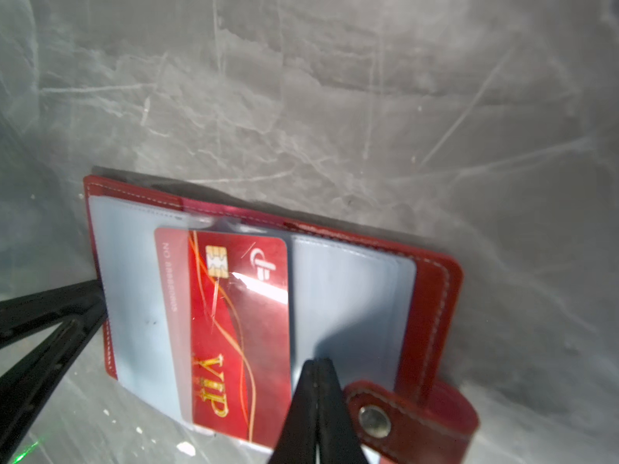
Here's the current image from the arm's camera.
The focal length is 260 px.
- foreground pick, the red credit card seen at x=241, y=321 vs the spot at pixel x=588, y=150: The spot at pixel x=588, y=150
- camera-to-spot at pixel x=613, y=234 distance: 0.06 m
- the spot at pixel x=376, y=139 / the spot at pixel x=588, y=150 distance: 0.05 m
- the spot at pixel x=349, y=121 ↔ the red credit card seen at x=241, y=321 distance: 0.08 m
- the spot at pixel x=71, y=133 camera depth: 0.12 m
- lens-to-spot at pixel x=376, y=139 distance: 0.08 m
